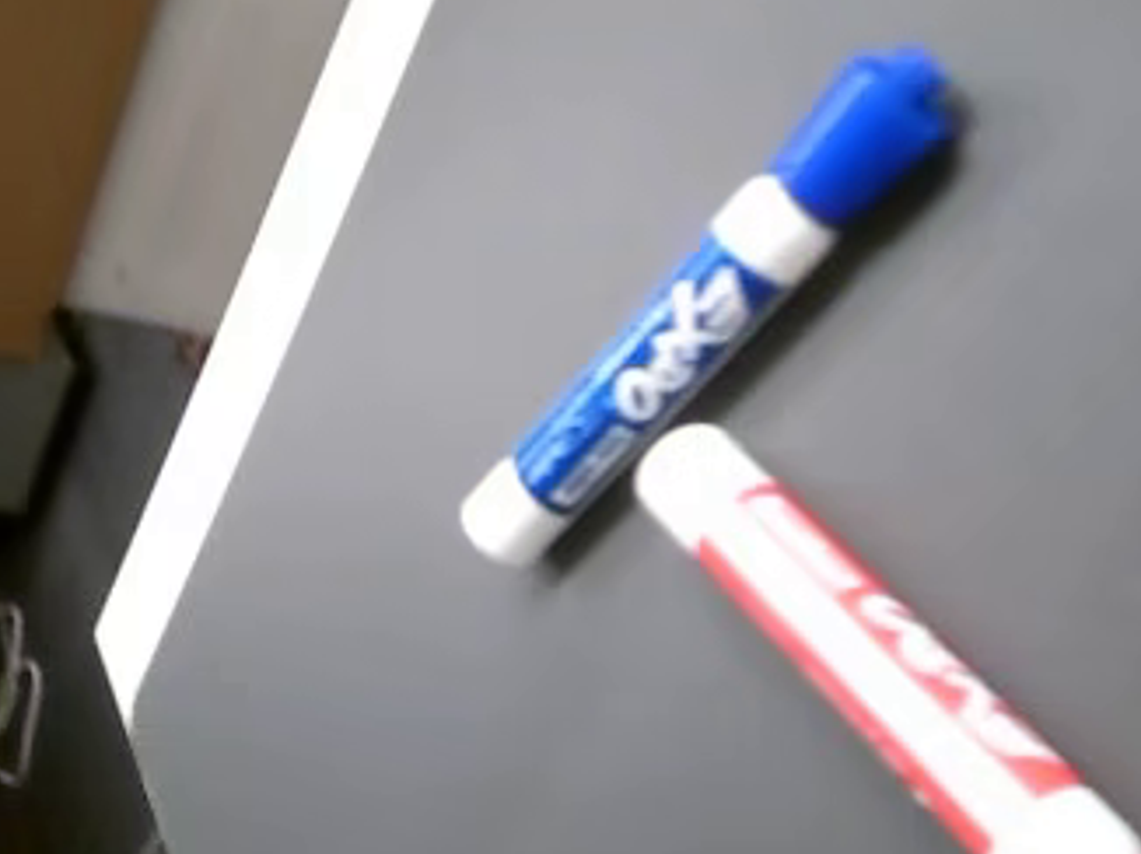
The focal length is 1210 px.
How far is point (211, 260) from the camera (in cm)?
70.6
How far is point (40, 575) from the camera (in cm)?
282.9
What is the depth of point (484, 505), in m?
0.248
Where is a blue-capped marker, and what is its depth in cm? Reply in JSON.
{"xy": [876, 120], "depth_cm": 18.4}
